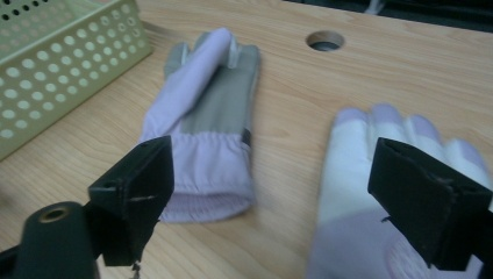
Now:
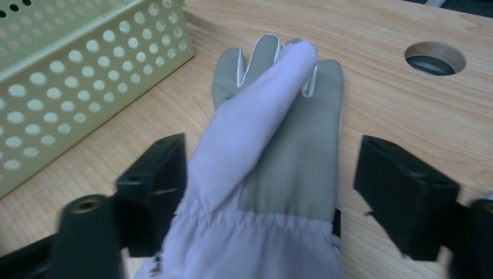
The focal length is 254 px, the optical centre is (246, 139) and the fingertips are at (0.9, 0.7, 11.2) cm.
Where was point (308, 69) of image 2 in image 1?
[225, 45]
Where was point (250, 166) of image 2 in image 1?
[187, 107]
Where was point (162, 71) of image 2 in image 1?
[125, 63]
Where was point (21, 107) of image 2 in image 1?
[15, 86]
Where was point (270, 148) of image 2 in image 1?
[202, 99]
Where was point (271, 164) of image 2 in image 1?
[203, 108]
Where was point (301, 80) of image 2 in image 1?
[220, 52]
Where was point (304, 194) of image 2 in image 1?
[223, 121]
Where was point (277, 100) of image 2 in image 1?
[203, 66]
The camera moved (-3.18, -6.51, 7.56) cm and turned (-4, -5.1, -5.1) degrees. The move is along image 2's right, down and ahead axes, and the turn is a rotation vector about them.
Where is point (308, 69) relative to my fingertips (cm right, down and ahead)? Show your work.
Match in image 1: (225, 45)
Lens distortion: small
Without the rotation = (225, 45) rotated by (4, 5.1, 5.1) degrees = (257, 24)
Disparity in x = 257 - 308 = -51 px
Pixels from centre = 257 - 246 = 11 px
Depth = (focal length × move right - pixels from centre × move ahead) / disparity = (254 × (-3.18) - 11 × 7.56) / (-51) = (-807.72 - 83.16) / (-51) = -890.88 / (-51) = 17.5 cm
Right of the camera = (x - centre x) × depth / focal length = (308 - 246) × 17.5 / 254 = 4.3 cm
Down from the camera = (y - centre y) × depth / focal length = (69 - 139) × 17.5 / 254 = -4.8 cm
Offset = (right, down, depth) - fingertips = (4.3, -4.8, 17.5) - (0.9, 0.7, 11.2) = (3.4, -5.5, 6.3) cm
Between the fingers? no
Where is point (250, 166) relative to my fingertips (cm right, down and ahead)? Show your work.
Match in image 1: (187, 107)
Lens distortion: small
Without the rotation = (187, 107) rotated by (4, 5.1, 5.1) degrees = (214, 85)
Disparity in y = 85 - 166 = -81 px
Pixels from centre = 85 - 139 = -54 px
Depth = (focal length × move down - pixels from centre × move ahead) / disparity = (254 × (-6.51) - (-54) × 7.56) / (-81) = (-1653.54 - (-408.24)) / (-81) = -1245.3 / (-81) = 15.4 cm
Right of the camera = (x - centre x) × depth / focal length = (250 - 246) × 15.4 / 254 = 0.2 cm
Down from the camera = (y - centre y) × depth / focal length = (166 - 139) × 15.4 / 254 = 1.6 cm
Offset = (right, down, depth) - fingertips = (0.2, 1.6, 15.4) - (0.9, 0.7, 11.2) = (-0.7, 0.9, 4.2) cm
Between the fingers? no
